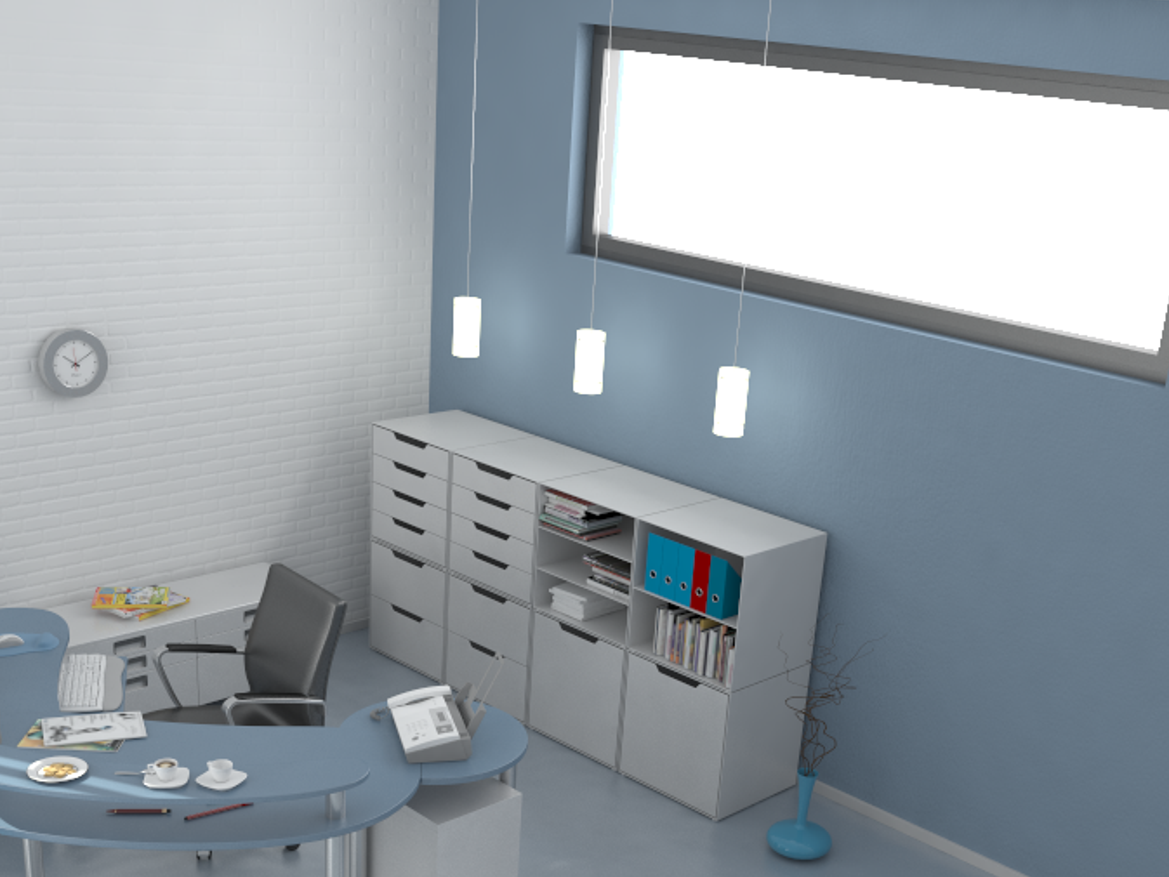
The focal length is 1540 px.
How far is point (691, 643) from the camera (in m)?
6.238
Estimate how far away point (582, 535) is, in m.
6.604
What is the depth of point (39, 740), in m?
4.846
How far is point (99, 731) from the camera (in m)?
4.894
